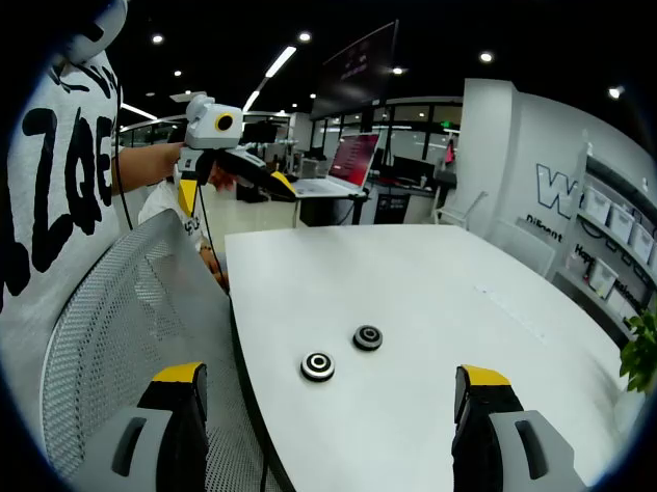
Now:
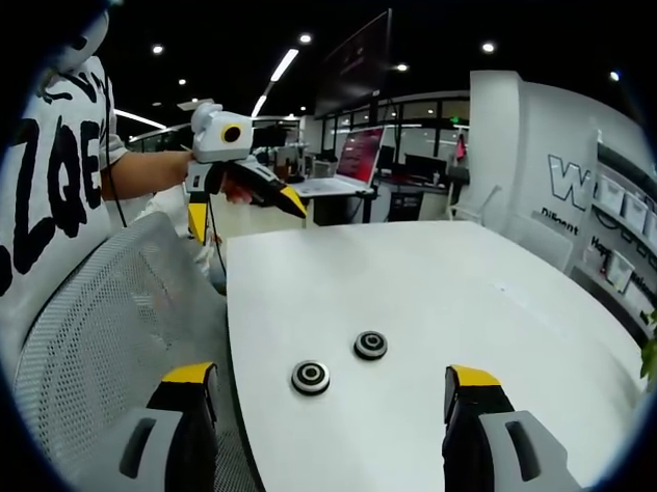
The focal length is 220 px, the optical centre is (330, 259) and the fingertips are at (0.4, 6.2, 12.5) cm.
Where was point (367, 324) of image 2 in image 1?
[363, 318]
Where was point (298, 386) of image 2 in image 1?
[307, 373]
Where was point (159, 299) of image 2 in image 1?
[172, 296]
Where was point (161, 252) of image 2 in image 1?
[172, 251]
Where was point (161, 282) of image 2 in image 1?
[174, 280]
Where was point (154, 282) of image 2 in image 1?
[167, 280]
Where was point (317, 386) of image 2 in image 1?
[323, 373]
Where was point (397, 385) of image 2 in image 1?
[393, 374]
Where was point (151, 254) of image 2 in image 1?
[163, 252]
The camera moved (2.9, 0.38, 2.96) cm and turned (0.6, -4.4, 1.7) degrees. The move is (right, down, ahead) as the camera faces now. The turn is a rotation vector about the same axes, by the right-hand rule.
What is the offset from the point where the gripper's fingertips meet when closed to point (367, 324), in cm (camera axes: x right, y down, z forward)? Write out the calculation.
Match in image 1: (363, 318)
Lens distortion: small
With the camera's turn undone = (363, 318) rotated by (-0.6, 4.4, -1.7) degrees = (382, 320)
Disparity in x = 382 - 367 = 15 px
Pixels from centre = 382 - 330 = 52 px
Depth = (focal length × move right - pixels from centre × move ahead) / disparity = (220 × 2.9 - 52 × 2.96) / 15 = (638 - 153.92) / 15 = 484.08 / 15 = 32.3 cm
Right of the camera ≈ 5.6 cm
Down from the camera ≈ 9.9 cm
From the fingertips = (right, down, depth) - fingertips = (5.6, 9.9, 32.3) - (0.4, 6.2, 12.5) = (5.2, 3.7, 19.8) cm
If I closed now, would that point be between the fingertips? no
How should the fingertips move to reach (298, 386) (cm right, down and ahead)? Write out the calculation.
Match in image 1: (307, 373)
Lens distortion: too large to triangulate
Depth ≈ 20.5 cm
Right of the camera ≈ -3.4 cm
Down from the camera ≈ 13.5 cm
From the fingertips = (right, down, depth) - fingertips = (-3.4, 13.5, 20.5) - (0.4, 6.2, 12.5) = (-3.8, 7.3, 8.0) cm
If I closed now, would that point be between the fingertips? no
